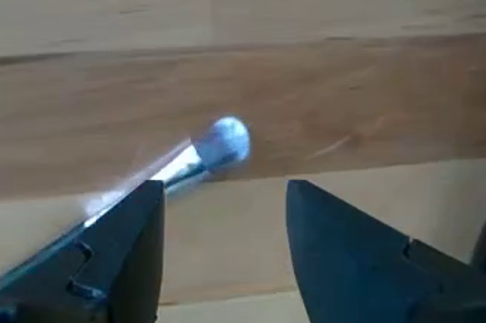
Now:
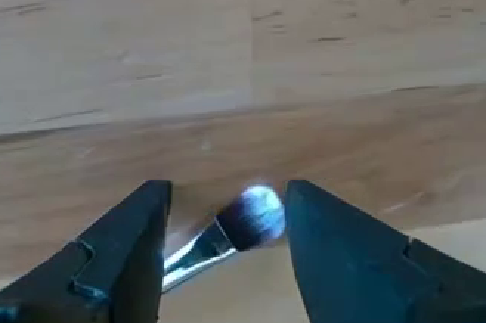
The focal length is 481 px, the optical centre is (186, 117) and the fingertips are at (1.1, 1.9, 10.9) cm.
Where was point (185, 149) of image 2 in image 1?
[159, 80]
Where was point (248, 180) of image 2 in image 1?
[214, 112]
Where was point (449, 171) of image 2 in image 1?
[372, 117]
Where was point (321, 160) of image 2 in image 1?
[269, 98]
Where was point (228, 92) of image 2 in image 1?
[192, 31]
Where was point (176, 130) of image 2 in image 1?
[150, 62]
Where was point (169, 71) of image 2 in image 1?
[145, 9]
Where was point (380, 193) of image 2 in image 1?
[316, 133]
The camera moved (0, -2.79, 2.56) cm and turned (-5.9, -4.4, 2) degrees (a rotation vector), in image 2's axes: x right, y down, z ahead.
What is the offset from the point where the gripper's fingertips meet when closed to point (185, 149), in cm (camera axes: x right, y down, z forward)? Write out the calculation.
Same point in image 1: (159, 80)
Lens distortion: small
Corrected for the turn = (159, 80) rotated by (5.9, 4.4, -2) degrees = (194, 30)
Shift in y = 30 - 149 = -119 px
Pixels from centre = 30 - 117 = -87 px
Depth = (focal length * move down - pixels from centre * move ahead) / shift = (481 * (-2.79) - (-87) * 2.56) / (-119) = (-1341.99 - (-222.72)) / (-119) = -1119.27 / (-119) = 9.4 cm
Right of the camera = (x - centre x) * depth / focal length = (185 - 186) * 9.4 / 481 = 0.0 cm
Down from the camera = (y - centre y) * depth / focal length = (149 - 117) * 9.4 / 481 = 0.6 cm
Offset = (right, down, depth) - fingertips = (0.0, 0.6, 9.4) - (1.1, 1.9, 10.9) = (-1.1, -1.3, -1.5) cm
Is that point where the fingertips would close? maybe
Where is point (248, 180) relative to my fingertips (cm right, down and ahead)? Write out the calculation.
Same point in image 1: (214, 112)
Lens distortion: small
Corrected for the turn = (214, 112) rotated by (5.9, 4.4, -2) degrees = (251, 60)
Shift in y = 60 - 180 = -120 px
Pixels from centre = 60 - 117 = -57 px
Depth = (focal length * move down - pixels from centre * move ahead) / shift = (481 * (-2.79) - (-57) * 2.56) / (-120) = (-1341.99 - (-145.92)) / (-120) = -1196.07 / (-120) = 10.0 cm
Right of the camera = (x - centre x) * depth / focal length = (248 - 186) * 10.0 / 481 = 1.3 cm
Down from the camera = (y - centre y) * depth / focal length = (180 - 117) * 10.0 / 481 = 1.3 cm
Offset = (right, down, depth) - fingertips = (1.3, 1.3, 10.0) - (1.1, 1.9, 10.9) = (0.2, -0.6, -0.9) cm
Is that point where the fingertips would close? yes
